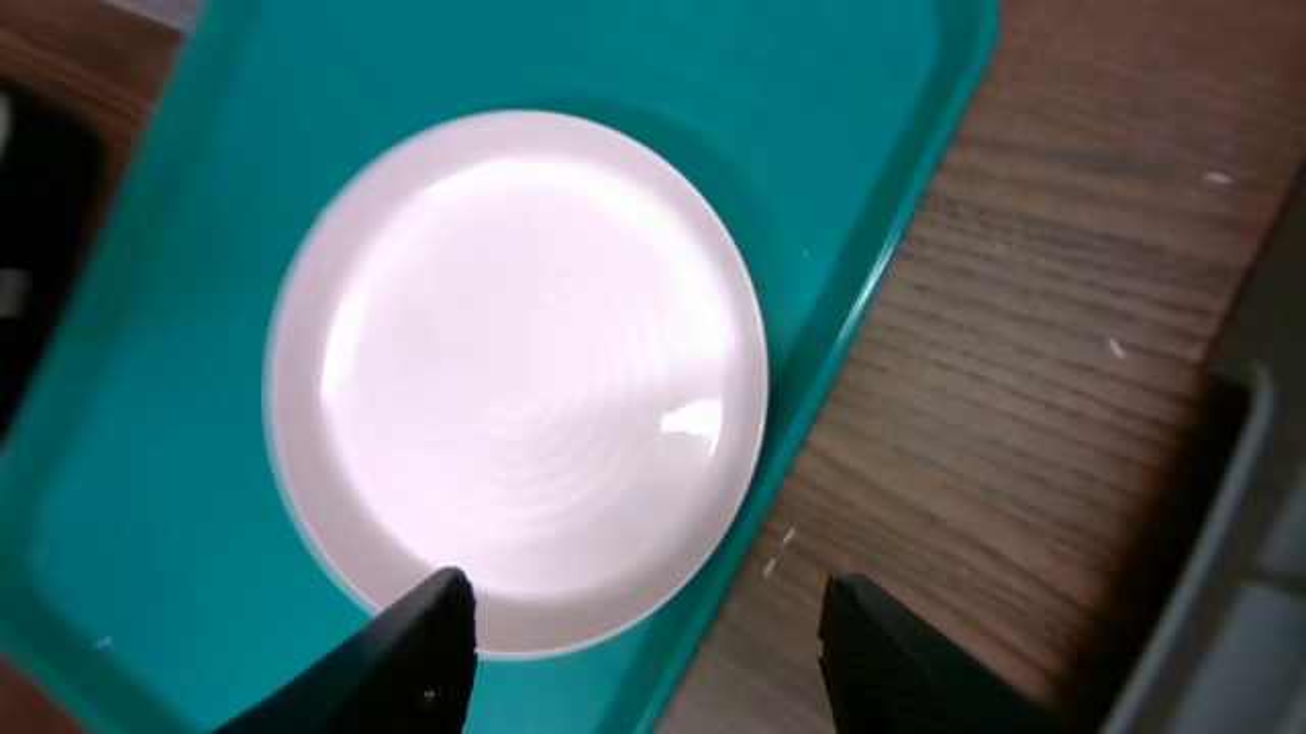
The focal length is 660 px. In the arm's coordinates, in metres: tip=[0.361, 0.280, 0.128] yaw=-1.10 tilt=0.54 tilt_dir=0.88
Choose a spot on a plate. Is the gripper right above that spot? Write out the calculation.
Plate: pixel (515, 380)
Where the gripper would land: (736, 493)
Gap right in the picture ≈ -0.083 m
Gap up in the picture ≈ 0.038 m
Picture right, in the arm's axes = (cos(yaw), sin(yaw)) = (cos(-1.10), sin(-1.10)) = (0.454, -0.891)
Picture up, in the arm's axes = (-sin(yaw), cos(yaw)) = (0.891, 0.454)
Move = gap right * picture right + gap up * picture up = -0.083 * (0.454, -0.891) + 0.038 * (0.891, 0.454) = (-0.004, 0.091) m
Goal = tip + move = (0.361, 0.280) + (-0.004, 0.091) = (0.357, 0.371) m
Distance to move = sqrt((-0.004)^2 + 0.091^2) = 0.091 m
Lined up (within 0.02 m)? 0.091 >= 0.02, so no
